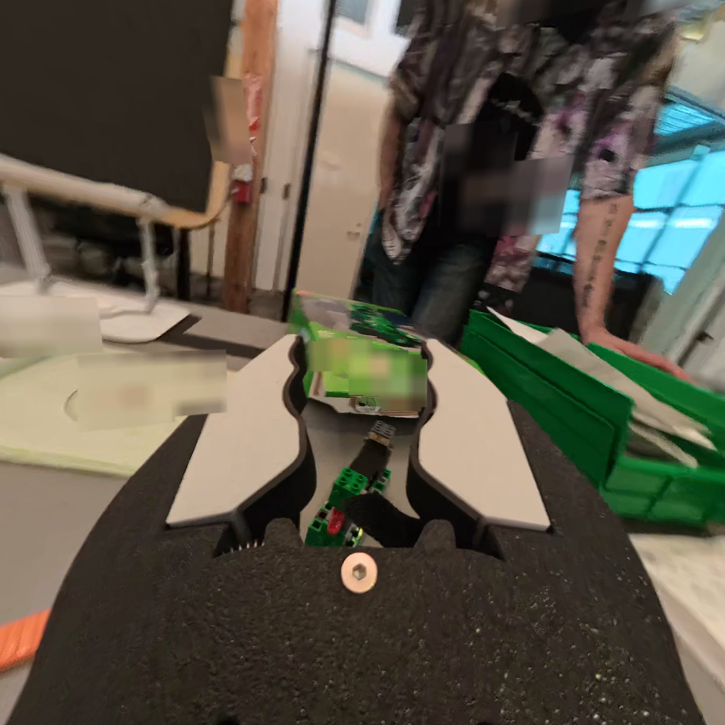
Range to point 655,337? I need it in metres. Depth: 3.26 meters.
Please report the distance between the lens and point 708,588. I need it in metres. Its depth is about 0.23 meters.
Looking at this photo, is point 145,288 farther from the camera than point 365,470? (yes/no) Yes
